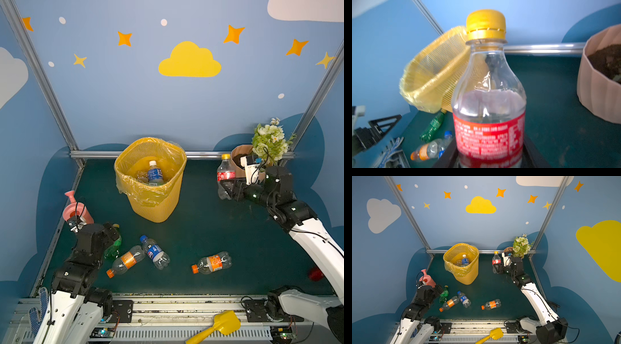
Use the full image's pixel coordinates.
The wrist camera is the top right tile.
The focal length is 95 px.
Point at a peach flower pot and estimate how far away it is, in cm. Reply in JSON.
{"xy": [599, 90], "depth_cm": 20.9}
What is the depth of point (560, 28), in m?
0.37
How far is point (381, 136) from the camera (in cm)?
29.6
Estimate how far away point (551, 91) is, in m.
0.38
